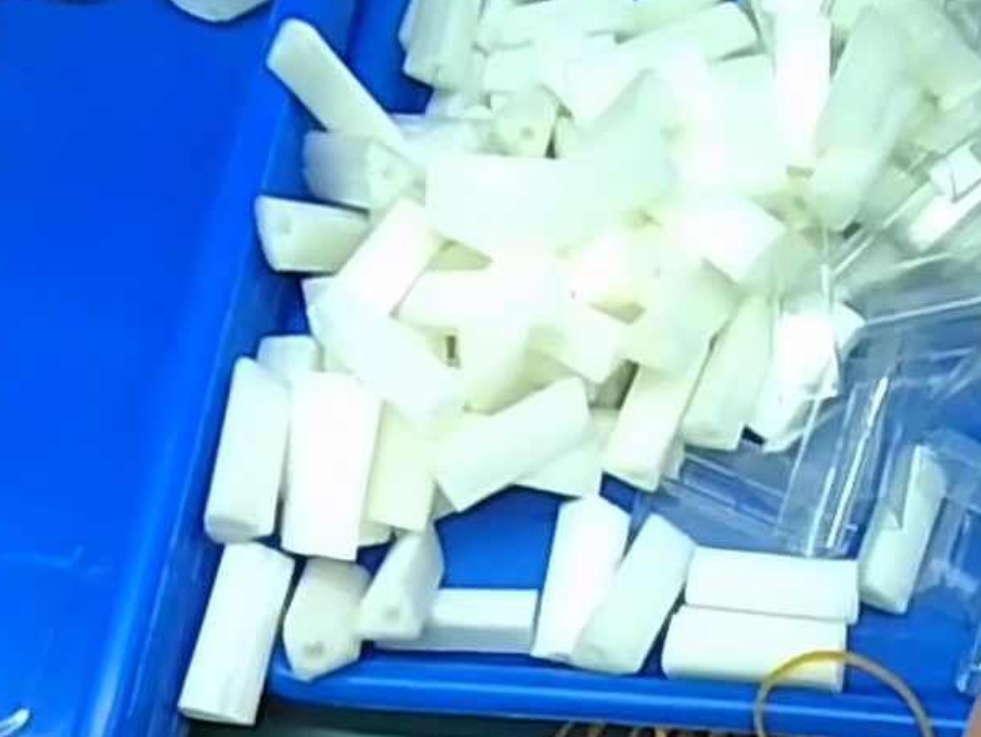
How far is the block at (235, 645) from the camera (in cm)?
32.9
